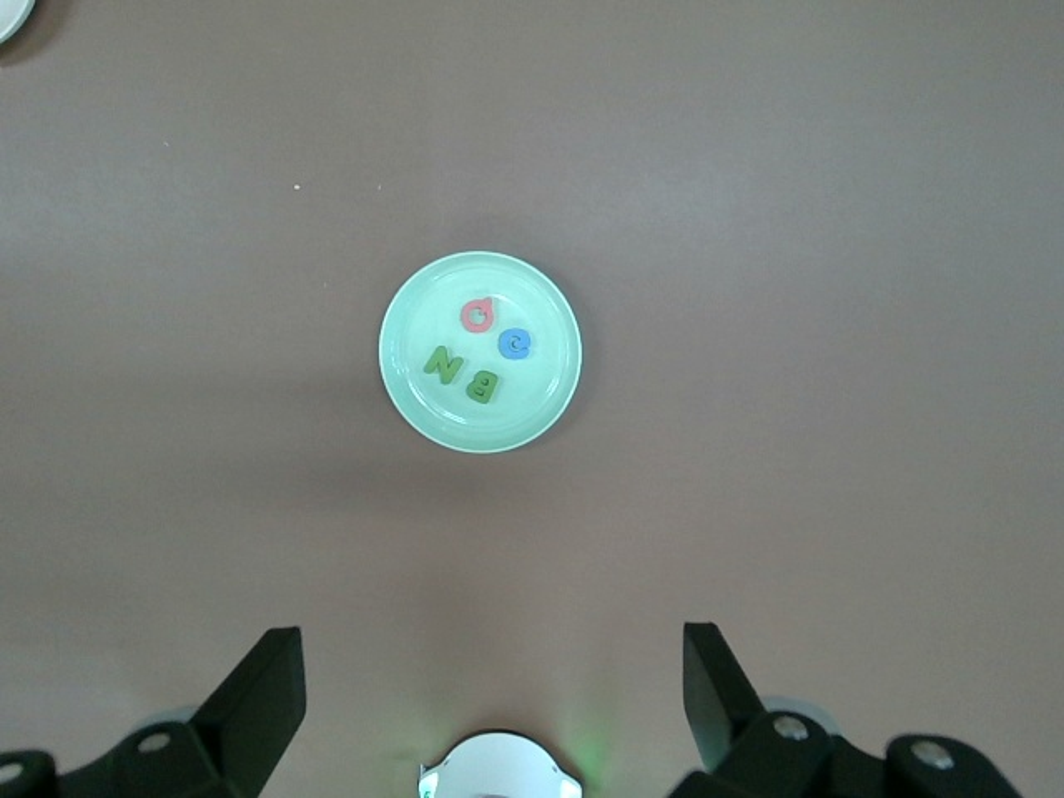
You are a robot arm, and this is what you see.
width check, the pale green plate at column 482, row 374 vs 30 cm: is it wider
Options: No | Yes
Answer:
No
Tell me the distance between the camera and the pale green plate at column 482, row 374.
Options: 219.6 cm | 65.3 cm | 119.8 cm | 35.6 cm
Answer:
65.3 cm
